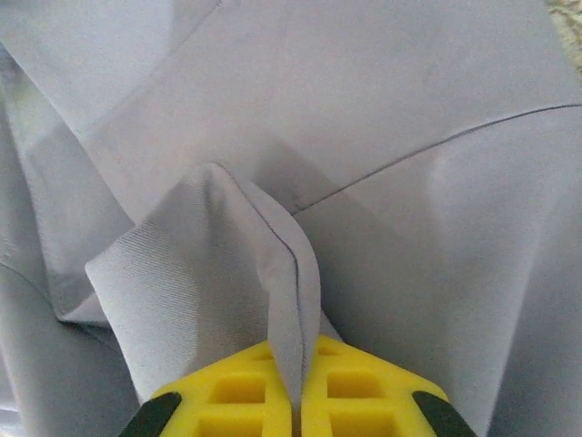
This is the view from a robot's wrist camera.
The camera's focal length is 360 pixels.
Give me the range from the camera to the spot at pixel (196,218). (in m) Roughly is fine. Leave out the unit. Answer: 0.10
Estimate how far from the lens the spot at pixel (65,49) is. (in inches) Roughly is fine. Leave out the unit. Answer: 7
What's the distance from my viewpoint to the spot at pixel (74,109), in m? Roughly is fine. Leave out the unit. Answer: 0.17
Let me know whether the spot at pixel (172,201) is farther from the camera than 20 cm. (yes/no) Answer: No.
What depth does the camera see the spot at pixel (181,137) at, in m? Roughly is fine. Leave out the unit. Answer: 0.15
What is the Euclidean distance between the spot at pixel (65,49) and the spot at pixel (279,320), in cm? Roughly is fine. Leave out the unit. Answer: 17
